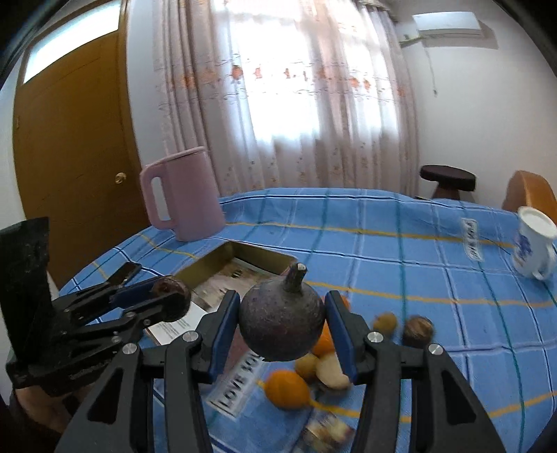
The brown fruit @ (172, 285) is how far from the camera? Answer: approximately 16cm
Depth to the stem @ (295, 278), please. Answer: approximately 10cm
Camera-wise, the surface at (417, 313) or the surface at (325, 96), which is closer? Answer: the surface at (417, 313)
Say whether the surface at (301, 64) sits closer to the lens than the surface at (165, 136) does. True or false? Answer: false
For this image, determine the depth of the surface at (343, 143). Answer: approximately 140cm
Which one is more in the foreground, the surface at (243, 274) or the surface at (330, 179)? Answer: the surface at (243, 274)
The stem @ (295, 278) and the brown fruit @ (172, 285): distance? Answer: approximately 11cm
